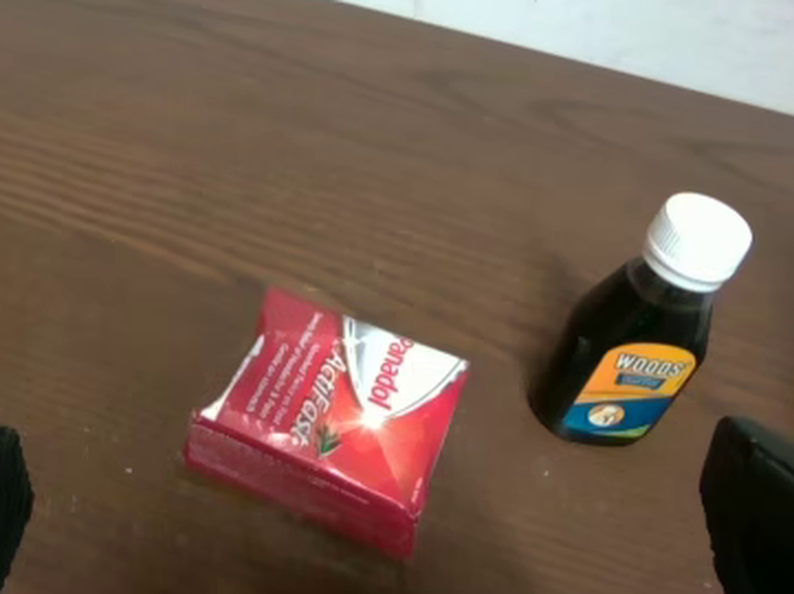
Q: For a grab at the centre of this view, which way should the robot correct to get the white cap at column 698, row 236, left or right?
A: Right
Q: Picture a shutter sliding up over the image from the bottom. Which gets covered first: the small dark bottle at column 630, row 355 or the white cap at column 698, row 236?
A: The small dark bottle
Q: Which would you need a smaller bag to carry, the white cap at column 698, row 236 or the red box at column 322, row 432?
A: The white cap
